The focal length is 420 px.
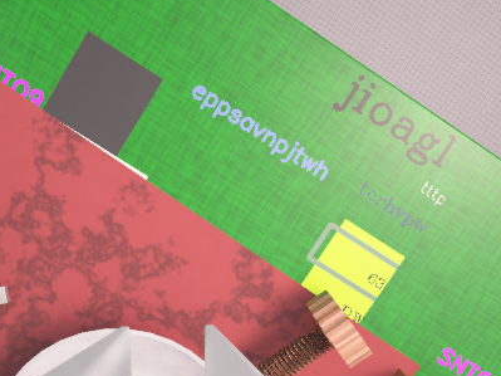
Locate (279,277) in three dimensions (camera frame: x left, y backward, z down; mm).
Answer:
(-20, -298, 63)

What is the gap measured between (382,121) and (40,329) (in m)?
0.277

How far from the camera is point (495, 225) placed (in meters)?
0.309

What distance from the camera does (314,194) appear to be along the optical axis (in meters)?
0.295

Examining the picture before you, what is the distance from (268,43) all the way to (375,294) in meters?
0.188

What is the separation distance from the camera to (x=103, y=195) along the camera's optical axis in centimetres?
28.1

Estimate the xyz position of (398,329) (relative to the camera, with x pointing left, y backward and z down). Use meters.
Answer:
(-0.106, -0.309, 0.102)

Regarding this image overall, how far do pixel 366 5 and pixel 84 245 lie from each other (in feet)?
3.074

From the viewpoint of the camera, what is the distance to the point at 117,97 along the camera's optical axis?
0.277 m

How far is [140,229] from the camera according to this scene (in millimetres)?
286

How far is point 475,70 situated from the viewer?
104.7 centimetres

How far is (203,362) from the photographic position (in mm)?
258

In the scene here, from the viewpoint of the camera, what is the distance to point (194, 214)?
28.8 cm
